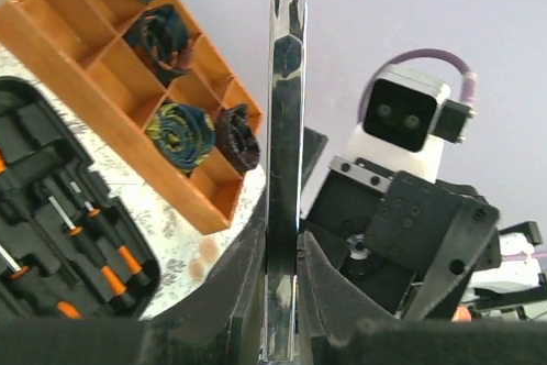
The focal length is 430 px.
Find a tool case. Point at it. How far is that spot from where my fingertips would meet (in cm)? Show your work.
Where the fingertips would meet: pixel (279, 237), depth ~ 14.9 cm
Tool case: pixel (48, 164), depth ~ 40.5 cm
Ahead = object depth - fingertip depth = 40.5 - 14.9 = 25.6 cm
Right of the fingertips ~ -22.7 cm
Down from the fingertips ~ -3.7 cm
Total distance = sqrt(ahead**2 + right**2 + down**2) = sqrt(25.6**2 + (-22.7)**2 + (-3.7)**2) = 34.4 cm
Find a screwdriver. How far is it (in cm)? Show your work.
Pixel: (78, 235)
Edge pixels: (48, 197), (131, 303)
Span in pixels = sqrt((131 - 48)**2 + (303 - 197)**2) = 135 px
True span ~ 13.0 cm
Depth = focal length * true span / span in pixels = 430 * 13.0 / 135 = 41.4 cm
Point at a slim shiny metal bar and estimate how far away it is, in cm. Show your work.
Pixel: (288, 10)
Edge pixels: (267, 177), (299, 178)
Span in pixels = sqrt((299 - 267)**2 + (178 - 177)**2) = 32 px
True span ~ 1.0 cm
Depth = focal length * true span / span in pixels = 430 * 1.0 / 32 = 13.4 cm
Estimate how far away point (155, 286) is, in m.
0.450
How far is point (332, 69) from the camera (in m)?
0.737
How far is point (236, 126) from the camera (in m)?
0.644
